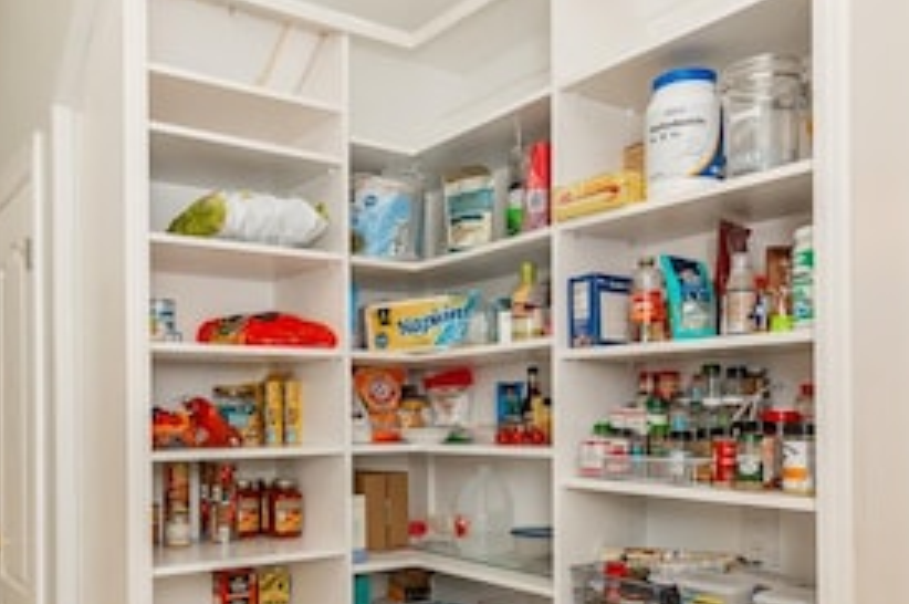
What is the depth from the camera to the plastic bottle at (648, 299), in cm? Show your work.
Edge pixels: (645, 257), (652, 342)
Physical size across the view ≈ 18.2 cm
Size in pixels = sqrt((652 - 645)^2 + (342 - 257)^2) = 85 px
Focal length ≈ 860 px
Depth = focal length * physical size / size in pixels = 860 * 18.2 / 85 = 184.1 cm
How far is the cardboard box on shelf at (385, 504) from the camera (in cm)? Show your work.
Edge pixels: (381, 469), (381, 551)
Physical size across the view ≈ 24.7 cm
Size in pixels = 551 - 469 = 82 px
Depth = focal length * physical size / size in pixels = 860 * 24.7 / 82 = 259.0 cm
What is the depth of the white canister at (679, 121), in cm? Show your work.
Edge pixels: (683, 66), (683, 186)
Physical size across the view ≈ 24.3 cm
Size in pixels = 186 - 66 = 120 px
Depth = focal length * physical size / size in pixels = 860 * 24.3 / 120 = 174.2 cm
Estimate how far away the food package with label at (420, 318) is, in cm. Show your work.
Edge pixels: (362, 328), (477, 319)
Physical size across the view ≈ 32.6 cm
Size in pixels = sqrt((477 - 362)^2 + (328 - 319)^2) = 115 px
Depth = focal length * physical size / size in pixels = 860 * 32.6 / 115 = 243.8 cm
